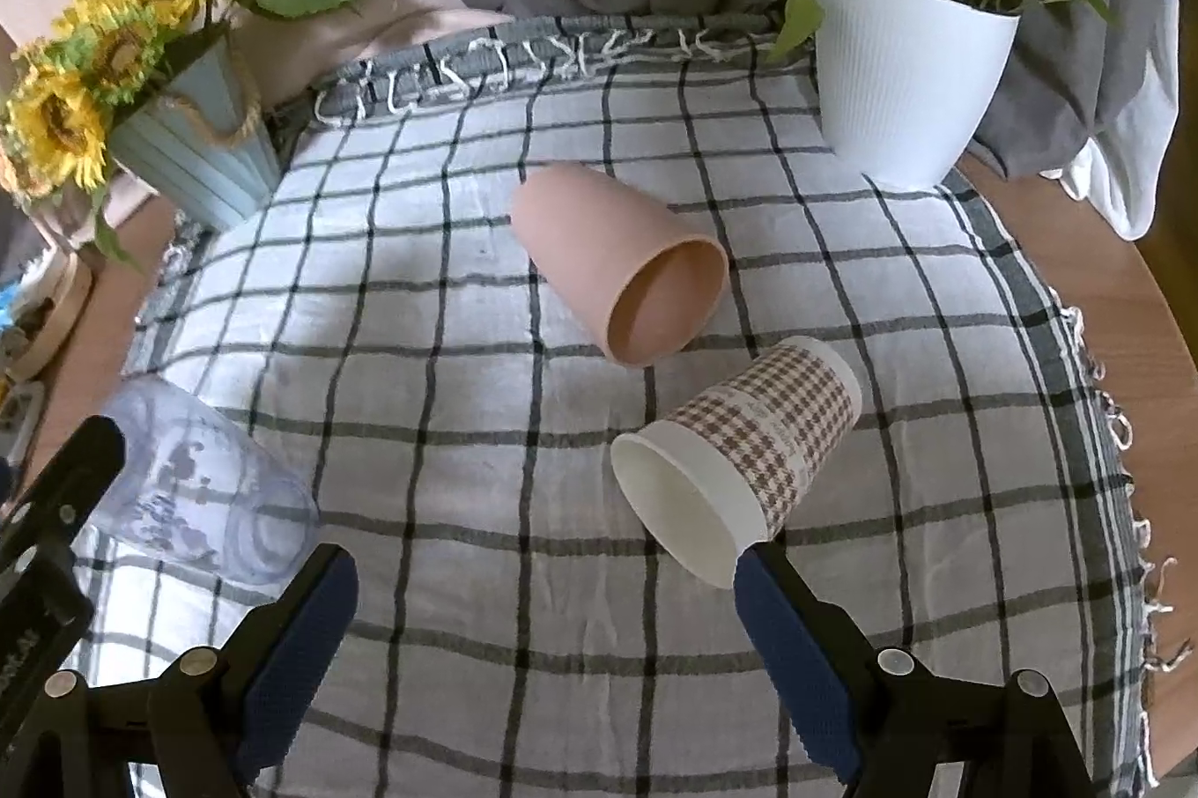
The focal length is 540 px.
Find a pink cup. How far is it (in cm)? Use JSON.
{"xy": [579, 228], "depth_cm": 24.2}
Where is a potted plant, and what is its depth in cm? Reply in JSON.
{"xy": [912, 14], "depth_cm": 18.1}
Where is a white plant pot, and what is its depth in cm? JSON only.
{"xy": [912, 65], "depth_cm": 21.1}
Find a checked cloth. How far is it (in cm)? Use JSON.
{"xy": [549, 737], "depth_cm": 19.6}
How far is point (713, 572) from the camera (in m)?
0.201
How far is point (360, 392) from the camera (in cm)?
29.9
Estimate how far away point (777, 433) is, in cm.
18.0
